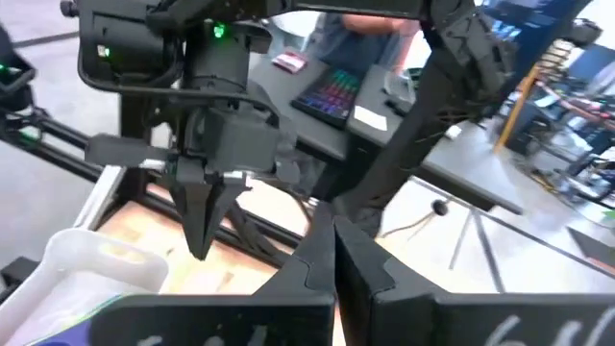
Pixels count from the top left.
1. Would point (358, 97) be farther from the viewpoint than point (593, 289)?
no
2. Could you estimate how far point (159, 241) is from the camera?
about 483 millimeters
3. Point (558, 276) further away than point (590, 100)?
no
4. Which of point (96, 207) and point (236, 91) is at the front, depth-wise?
point (236, 91)
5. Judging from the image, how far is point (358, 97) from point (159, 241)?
about 631 millimeters
